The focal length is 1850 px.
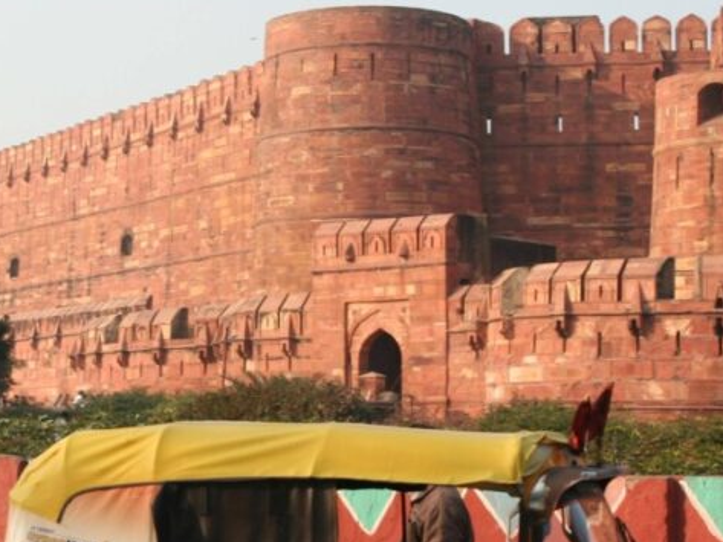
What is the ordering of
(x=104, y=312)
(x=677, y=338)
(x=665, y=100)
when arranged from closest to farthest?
(x=677, y=338)
(x=665, y=100)
(x=104, y=312)

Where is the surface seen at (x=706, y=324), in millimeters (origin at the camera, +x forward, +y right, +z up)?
(25406, 4688, -732)

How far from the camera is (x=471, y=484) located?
14.9 ft

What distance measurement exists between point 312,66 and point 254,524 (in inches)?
1132

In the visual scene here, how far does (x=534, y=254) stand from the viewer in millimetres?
31981

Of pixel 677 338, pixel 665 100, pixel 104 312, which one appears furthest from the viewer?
pixel 104 312

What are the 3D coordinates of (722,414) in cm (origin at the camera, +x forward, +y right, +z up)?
(2481, 479, -191)

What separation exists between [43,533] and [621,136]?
31471 mm

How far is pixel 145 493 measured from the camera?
484 centimetres

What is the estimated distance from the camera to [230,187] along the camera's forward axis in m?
37.9

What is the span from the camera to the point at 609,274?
26.0m

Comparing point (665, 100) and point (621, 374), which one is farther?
point (665, 100)

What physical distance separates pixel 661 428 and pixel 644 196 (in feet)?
66.7

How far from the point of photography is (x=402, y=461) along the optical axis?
4.61m

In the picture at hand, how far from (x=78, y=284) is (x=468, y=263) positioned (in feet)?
59.1

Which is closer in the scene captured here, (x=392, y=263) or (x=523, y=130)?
(x=392, y=263)

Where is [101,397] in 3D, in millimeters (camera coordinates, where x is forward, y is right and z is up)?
(30758, -4353, -2124)

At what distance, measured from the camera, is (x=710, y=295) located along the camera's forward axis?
25.5 metres

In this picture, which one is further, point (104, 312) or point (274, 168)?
point (104, 312)

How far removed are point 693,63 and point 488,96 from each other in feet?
12.8

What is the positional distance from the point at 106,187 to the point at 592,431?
39.3m

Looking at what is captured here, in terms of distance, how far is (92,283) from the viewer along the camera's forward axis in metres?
43.8

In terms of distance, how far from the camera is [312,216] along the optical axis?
32.9 metres
